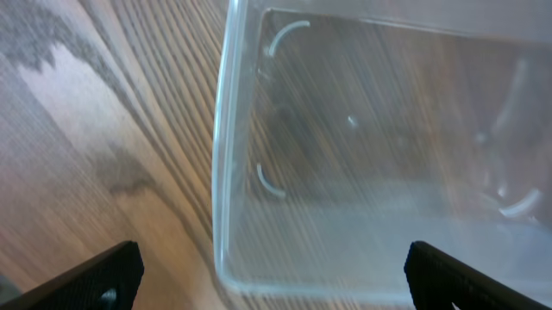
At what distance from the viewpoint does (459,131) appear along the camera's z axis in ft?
0.806

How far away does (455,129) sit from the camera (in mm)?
245

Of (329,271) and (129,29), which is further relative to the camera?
(329,271)

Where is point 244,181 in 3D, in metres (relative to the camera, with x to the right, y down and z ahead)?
(-0.029, 0.023, 0.249)

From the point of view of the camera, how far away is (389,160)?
25.0cm

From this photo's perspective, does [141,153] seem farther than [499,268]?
No

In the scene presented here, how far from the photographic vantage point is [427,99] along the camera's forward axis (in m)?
0.236

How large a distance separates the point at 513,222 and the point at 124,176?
0.375m

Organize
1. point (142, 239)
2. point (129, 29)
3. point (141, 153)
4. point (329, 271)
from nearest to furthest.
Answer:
point (129, 29), point (141, 153), point (142, 239), point (329, 271)

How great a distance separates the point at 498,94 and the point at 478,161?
61mm

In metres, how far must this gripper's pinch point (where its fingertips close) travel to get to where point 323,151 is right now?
0.159

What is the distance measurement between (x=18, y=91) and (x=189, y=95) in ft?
0.433

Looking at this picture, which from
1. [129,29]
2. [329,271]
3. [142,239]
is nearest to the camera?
[129,29]

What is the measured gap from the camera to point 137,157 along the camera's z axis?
23.8 centimetres

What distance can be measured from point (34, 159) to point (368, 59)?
0.289 m

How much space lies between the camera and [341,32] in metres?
0.217

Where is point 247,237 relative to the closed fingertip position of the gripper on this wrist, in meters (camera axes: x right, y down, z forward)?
(-0.028, 0.044, 0.170)

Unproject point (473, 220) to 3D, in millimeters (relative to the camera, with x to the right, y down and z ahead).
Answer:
(194, 65, 274)

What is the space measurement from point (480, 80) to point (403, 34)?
8.0 centimetres

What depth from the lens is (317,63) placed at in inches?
8.76

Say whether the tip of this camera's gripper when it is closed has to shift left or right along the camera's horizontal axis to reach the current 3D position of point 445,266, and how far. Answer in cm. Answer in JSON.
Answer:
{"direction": "right", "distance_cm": 4.6}

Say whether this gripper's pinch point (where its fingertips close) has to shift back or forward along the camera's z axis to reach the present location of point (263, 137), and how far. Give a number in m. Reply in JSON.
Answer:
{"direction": "forward", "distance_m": 0.143}

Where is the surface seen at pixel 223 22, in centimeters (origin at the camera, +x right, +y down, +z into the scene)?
(-4.0, -10.0, 21.1)

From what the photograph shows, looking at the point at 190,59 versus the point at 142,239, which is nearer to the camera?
the point at 190,59

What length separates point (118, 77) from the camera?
218 millimetres

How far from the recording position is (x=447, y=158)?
253 mm

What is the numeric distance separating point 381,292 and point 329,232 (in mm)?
96
